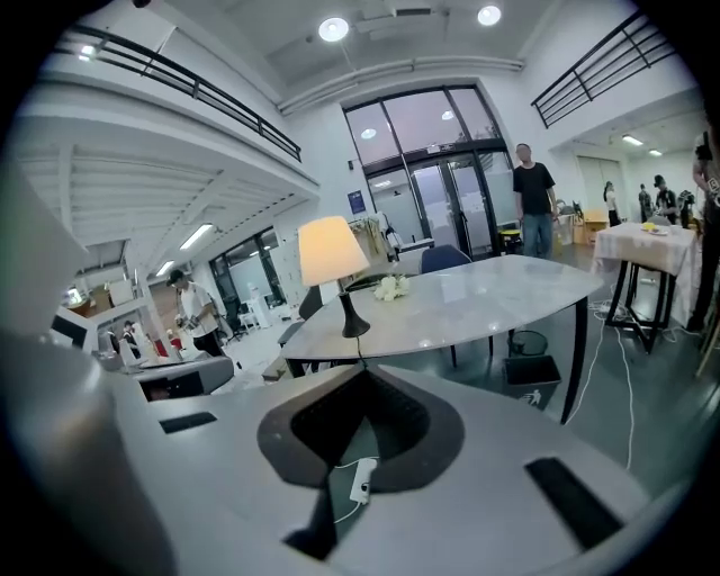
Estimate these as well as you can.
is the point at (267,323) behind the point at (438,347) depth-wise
yes
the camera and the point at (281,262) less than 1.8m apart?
no
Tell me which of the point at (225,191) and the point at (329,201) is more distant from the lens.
the point at (329,201)
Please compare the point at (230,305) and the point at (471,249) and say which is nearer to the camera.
the point at (471,249)
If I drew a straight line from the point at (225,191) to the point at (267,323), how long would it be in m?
3.41m
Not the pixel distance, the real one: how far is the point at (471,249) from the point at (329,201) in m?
3.37m
